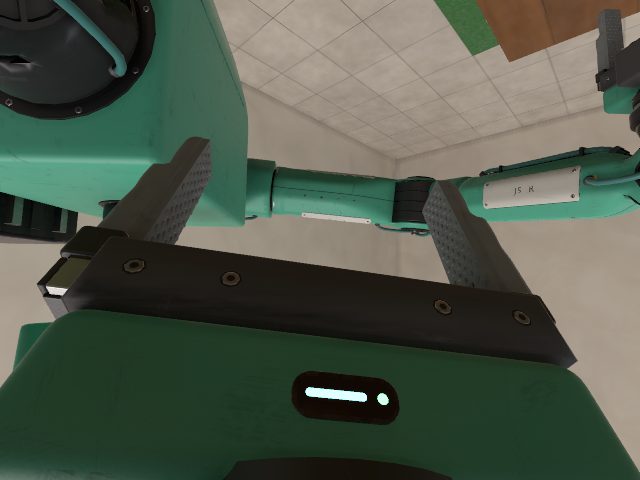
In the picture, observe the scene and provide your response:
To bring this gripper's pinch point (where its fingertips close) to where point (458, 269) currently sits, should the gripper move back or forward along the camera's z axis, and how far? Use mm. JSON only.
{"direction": "back", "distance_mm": 33}

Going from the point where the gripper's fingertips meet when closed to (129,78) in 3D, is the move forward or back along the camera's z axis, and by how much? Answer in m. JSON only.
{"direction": "forward", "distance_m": 0.073}

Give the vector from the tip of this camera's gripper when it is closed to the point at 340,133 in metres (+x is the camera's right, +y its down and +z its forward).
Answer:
(0.194, -0.990, 2.926)

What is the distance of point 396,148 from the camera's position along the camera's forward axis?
137.04 inches

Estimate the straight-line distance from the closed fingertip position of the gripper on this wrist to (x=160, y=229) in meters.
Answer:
0.083

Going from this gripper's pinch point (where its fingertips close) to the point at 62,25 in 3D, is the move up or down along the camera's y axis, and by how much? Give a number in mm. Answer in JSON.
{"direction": "up", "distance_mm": 91}

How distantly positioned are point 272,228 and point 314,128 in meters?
1.027

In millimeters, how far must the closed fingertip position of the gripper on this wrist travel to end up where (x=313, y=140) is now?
2773

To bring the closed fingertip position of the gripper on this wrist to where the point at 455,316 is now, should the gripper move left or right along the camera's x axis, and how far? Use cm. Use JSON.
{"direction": "right", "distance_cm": 3.0}

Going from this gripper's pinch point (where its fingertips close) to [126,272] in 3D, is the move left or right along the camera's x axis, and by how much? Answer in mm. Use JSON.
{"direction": "left", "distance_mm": 43}

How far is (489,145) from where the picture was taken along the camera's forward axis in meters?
3.109

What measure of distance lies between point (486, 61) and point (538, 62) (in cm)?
33.2

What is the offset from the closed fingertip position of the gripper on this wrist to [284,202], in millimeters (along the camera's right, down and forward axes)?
(-70, -40, 450)

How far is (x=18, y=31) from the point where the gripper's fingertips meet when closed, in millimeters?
177

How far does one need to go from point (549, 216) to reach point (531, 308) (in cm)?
39.8

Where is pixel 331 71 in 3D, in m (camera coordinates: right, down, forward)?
(0.078, -1.136, 2.171)

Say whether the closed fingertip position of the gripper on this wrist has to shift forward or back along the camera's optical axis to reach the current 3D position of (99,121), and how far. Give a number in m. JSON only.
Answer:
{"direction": "forward", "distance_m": 0.071}

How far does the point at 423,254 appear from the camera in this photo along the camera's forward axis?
11.409 feet

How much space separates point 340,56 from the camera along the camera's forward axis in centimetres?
202.0

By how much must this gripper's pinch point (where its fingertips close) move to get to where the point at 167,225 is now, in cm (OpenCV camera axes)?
(-5.5, 2.6, -5.1)
